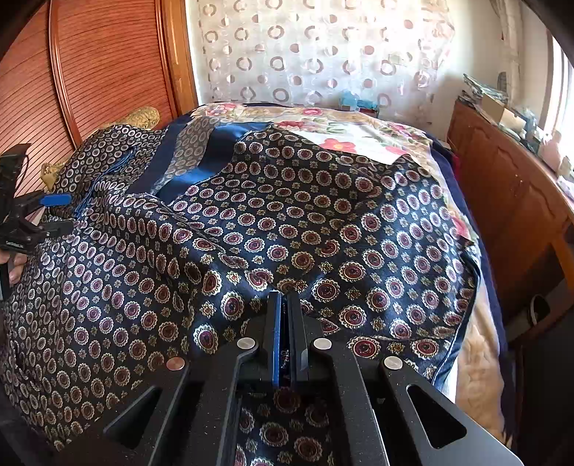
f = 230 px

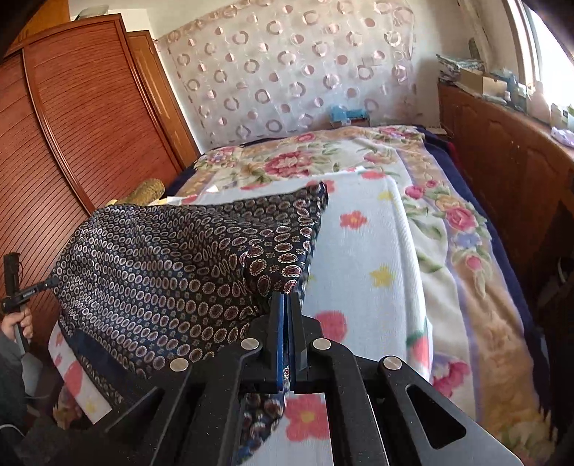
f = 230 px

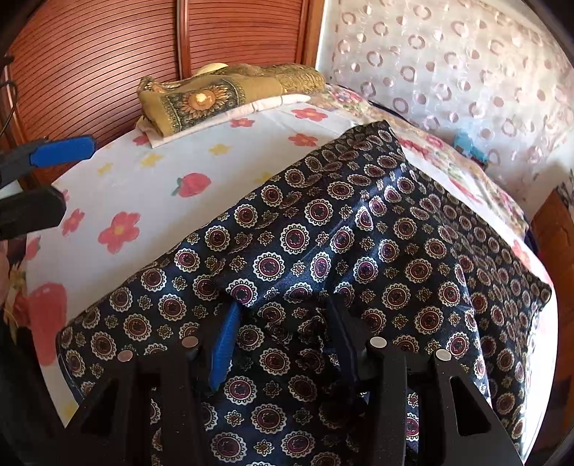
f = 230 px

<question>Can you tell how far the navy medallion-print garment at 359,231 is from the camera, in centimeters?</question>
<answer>15.3 centimetres</answer>
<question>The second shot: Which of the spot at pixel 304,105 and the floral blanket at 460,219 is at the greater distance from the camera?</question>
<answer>the spot at pixel 304,105</answer>
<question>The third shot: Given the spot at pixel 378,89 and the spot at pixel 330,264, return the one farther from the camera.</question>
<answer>the spot at pixel 378,89</answer>
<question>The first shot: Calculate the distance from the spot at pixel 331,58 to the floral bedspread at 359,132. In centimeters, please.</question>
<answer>106.6 centimetres</answer>
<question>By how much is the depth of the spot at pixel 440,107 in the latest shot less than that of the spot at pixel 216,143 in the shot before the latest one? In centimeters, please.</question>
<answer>89.8 centimetres</answer>
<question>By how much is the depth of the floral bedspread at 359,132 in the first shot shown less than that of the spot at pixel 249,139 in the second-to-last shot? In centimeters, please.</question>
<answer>117.2 centimetres</answer>
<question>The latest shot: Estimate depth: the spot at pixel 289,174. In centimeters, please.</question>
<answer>19.7 centimetres</answer>
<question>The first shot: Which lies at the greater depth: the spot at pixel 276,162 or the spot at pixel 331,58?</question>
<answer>the spot at pixel 331,58</answer>
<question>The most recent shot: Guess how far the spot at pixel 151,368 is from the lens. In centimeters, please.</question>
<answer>6.0 centimetres</answer>
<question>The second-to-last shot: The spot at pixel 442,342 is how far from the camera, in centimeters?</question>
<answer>37.3 centimetres</answer>
